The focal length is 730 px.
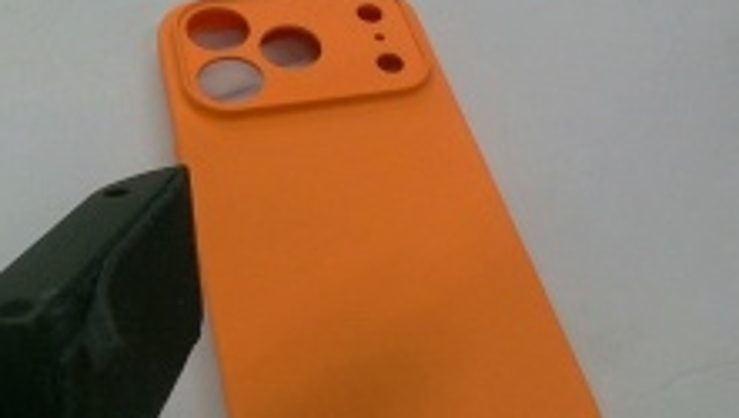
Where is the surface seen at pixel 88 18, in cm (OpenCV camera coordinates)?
(-8.1, -5.6, 21.4)

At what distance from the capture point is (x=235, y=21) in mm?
207

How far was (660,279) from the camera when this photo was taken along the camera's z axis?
18.7 centimetres

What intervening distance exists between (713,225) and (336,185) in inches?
4.27

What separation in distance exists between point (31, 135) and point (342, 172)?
80 mm

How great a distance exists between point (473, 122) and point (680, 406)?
9.4 cm

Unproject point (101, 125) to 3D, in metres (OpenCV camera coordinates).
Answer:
(-0.070, -0.022, 0.193)

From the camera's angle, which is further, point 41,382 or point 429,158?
point 429,158

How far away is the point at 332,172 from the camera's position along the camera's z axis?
0.180m

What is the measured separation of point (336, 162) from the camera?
18.2 centimetres

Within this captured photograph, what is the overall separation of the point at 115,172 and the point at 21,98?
0.035m

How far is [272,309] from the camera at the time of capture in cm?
15.8

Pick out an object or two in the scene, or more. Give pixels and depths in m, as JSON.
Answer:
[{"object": "case", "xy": [372, 282], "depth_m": 0.164}]

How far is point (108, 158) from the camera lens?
0.614 feet

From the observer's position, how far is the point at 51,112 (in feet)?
0.634

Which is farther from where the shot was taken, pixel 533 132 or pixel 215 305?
pixel 533 132

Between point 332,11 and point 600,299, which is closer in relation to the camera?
point 600,299

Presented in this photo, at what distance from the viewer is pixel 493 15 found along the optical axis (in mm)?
239
